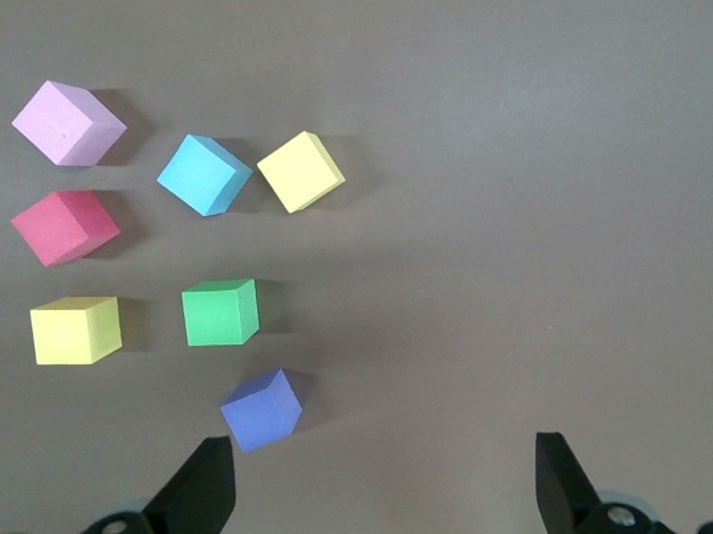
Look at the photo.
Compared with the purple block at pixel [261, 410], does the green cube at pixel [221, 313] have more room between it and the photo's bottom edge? yes
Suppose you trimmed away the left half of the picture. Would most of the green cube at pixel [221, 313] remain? no
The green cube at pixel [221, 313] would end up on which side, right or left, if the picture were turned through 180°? right
